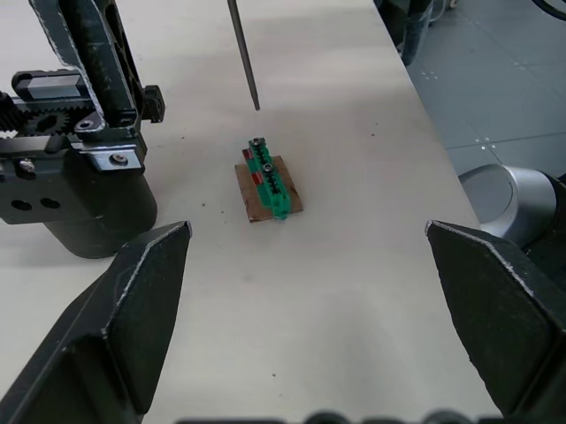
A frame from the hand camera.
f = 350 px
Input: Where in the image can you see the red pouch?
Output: I can't see the red pouch here.
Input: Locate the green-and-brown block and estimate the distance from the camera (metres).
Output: [268, 181], 0.17 metres
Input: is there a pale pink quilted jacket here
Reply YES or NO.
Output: NO
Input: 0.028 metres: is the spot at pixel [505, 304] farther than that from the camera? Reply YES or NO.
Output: YES
